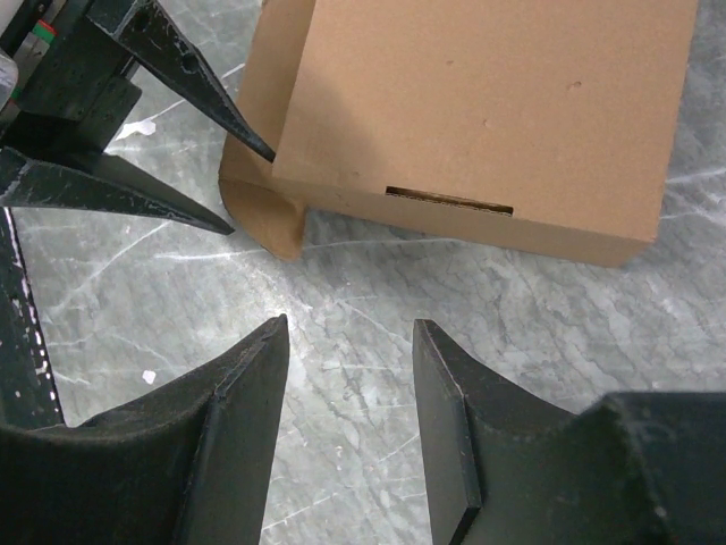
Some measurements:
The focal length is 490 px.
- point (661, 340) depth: 25.6 cm.
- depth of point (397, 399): 28.6 cm.
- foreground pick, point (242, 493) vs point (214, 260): Point (242, 493).
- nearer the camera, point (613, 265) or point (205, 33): Point (613, 265).
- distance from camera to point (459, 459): 7.2 cm.
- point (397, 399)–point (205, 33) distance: 28.7 cm.
